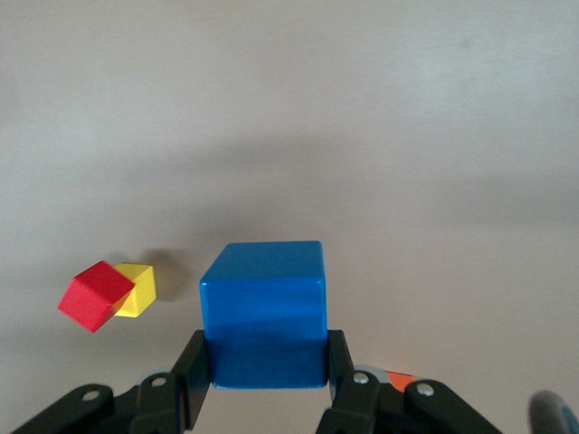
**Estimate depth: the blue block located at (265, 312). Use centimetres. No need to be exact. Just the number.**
15

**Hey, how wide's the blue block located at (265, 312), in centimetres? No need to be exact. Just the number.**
5

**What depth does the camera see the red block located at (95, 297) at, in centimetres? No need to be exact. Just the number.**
37

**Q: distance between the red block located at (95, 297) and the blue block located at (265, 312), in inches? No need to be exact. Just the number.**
12

